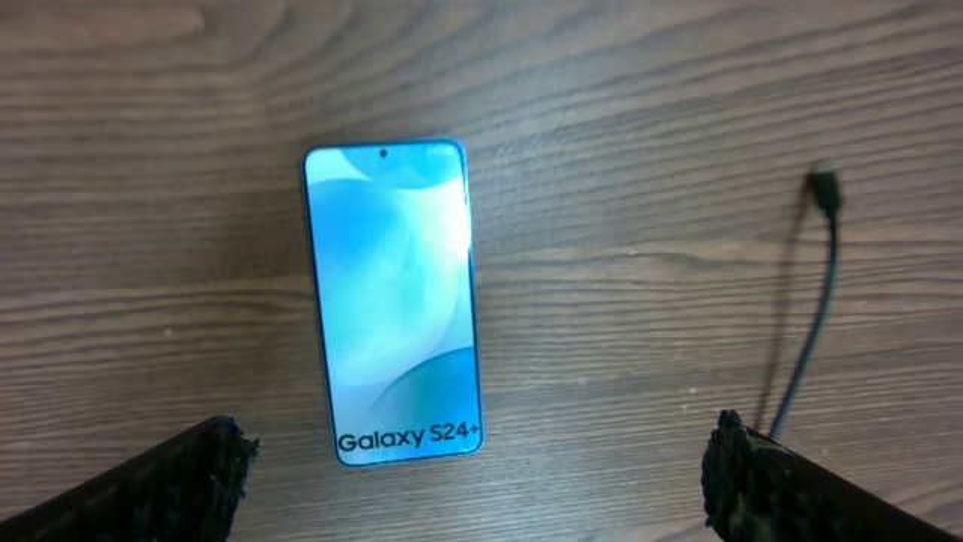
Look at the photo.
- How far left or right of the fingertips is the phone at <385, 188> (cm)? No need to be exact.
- 4 cm to the left
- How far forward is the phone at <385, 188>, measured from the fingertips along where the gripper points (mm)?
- 148 mm
